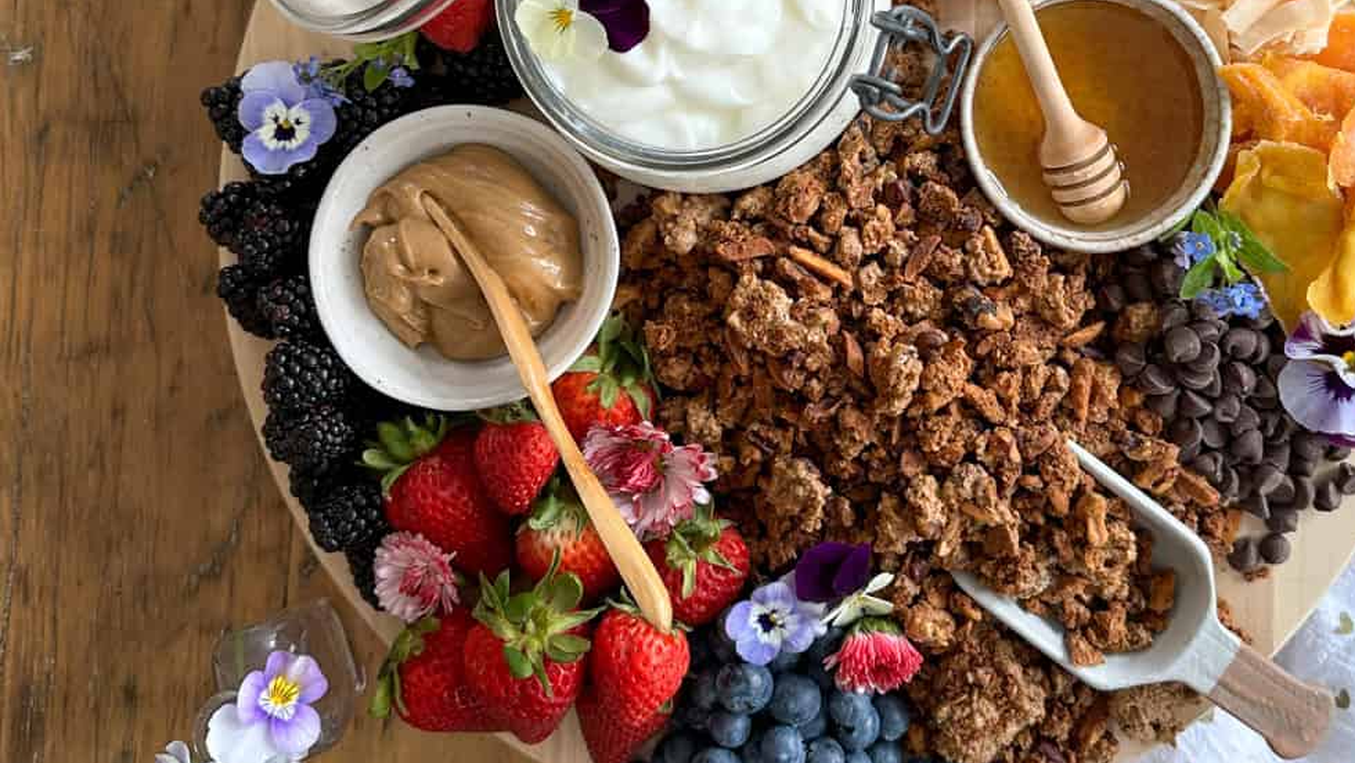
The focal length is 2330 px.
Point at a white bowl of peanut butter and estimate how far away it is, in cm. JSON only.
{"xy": [425, 279], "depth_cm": 74.9}
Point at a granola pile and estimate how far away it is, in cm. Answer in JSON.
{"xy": [928, 428], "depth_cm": 75.9}
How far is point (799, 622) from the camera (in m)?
0.77
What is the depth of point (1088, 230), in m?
0.78
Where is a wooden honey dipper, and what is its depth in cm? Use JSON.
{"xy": [1063, 130], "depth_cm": 75.5}
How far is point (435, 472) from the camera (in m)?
0.77
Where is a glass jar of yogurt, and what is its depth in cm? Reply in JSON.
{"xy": [723, 32], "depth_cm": 72.7}
